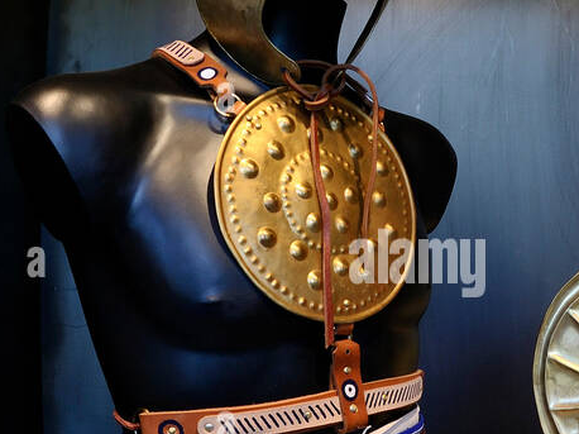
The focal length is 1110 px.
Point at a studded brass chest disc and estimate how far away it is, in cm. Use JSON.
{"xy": [295, 213], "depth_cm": 105.0}
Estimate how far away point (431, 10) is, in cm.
175.3
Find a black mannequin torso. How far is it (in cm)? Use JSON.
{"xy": [205, 359], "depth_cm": 104.0}
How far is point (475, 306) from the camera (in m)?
1.806
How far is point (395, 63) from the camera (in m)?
1.752
